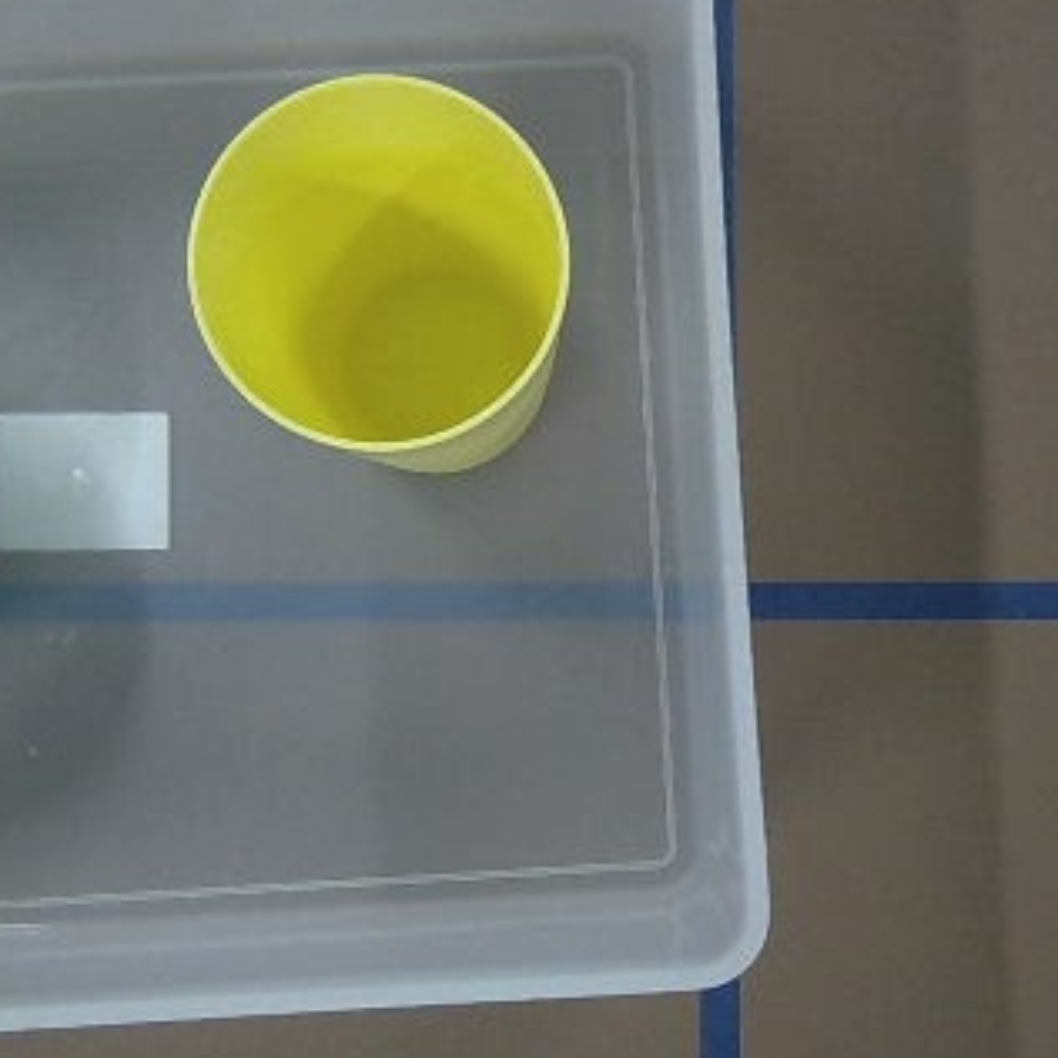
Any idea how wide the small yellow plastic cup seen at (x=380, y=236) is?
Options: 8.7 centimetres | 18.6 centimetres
8.7 centimetres
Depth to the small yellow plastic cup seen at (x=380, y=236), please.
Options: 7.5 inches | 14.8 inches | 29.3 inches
14.8 inches
